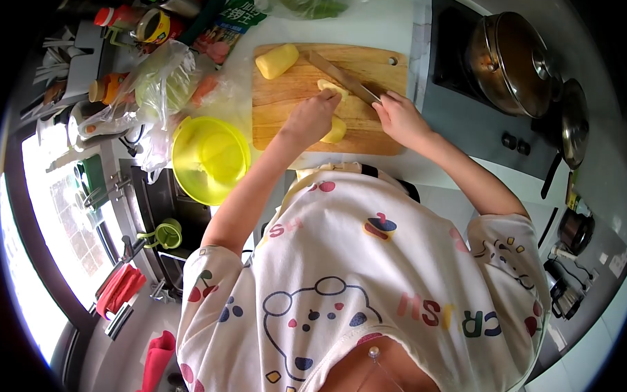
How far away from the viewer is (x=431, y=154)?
1.008ft

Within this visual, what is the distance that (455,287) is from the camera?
6.48 inches

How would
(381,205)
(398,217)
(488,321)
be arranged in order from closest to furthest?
1. (488,321)
2. (398,217)
3. (381,205)

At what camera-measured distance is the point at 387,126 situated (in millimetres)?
343

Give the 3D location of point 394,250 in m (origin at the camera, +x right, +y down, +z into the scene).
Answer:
(0.089, 0.061, 0.219)

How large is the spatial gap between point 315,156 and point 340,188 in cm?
19.9

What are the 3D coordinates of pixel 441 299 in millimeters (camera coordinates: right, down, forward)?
(121, 100, 158)

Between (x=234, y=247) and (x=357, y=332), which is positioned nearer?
(x=357, y=332)

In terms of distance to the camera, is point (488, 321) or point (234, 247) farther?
point (234, 247)

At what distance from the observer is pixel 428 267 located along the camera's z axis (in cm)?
18.6

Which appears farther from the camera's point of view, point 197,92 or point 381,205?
point 197,92

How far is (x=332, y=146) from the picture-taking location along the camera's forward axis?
1.543ft

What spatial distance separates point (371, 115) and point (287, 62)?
220 millimetres

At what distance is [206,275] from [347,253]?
0.188 m

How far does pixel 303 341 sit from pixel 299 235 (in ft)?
0.418

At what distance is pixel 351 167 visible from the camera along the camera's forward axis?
1.343ft

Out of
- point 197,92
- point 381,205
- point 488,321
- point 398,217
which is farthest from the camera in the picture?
point 197,92

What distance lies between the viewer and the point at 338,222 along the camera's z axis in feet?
0.878

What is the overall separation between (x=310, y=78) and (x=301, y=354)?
476mm

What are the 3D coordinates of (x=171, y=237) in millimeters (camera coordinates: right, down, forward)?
(-629, 183, 775)

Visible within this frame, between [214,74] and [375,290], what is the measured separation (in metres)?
0.520

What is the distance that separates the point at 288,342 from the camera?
15.9 centimetres

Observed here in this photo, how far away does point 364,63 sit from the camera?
1.290 feet
